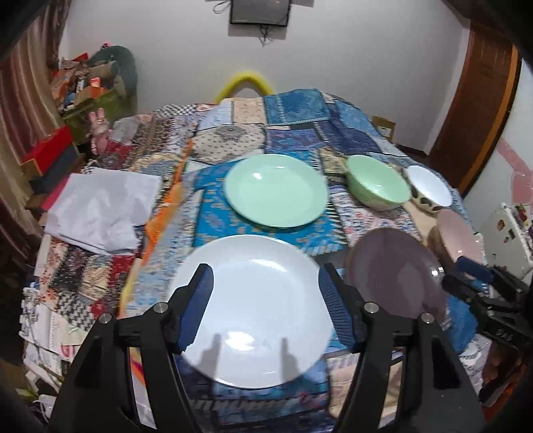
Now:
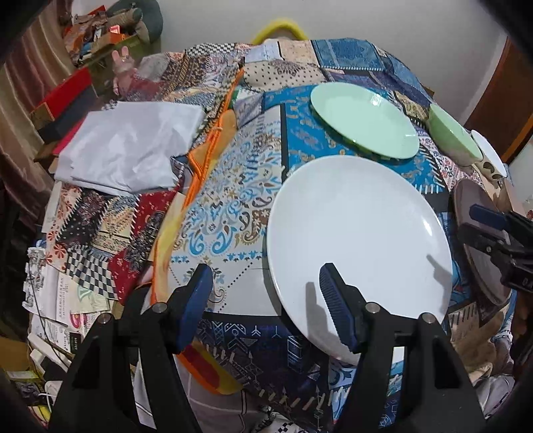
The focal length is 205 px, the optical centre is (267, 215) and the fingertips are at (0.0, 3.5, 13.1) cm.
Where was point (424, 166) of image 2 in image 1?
[325, 227]
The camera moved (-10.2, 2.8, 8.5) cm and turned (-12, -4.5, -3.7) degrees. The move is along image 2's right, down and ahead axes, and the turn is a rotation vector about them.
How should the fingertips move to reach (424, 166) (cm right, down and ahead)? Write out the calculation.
Match in image 1: (325, 227)
Lens distortion: too large to triangulate
Depth by eye ≈ 21.3 cm
Right of the camera ≈ 21.5 cm
Down from the camera ≈ -6.7 cm
From the fingertips = (right, down, depth) - fingertips = (21.5, -6.7, 21.3) - (0.0, 3.5, 13.1) = (21.5, -10.2, 8.2) cm
Is that point where the fingertips would close? no
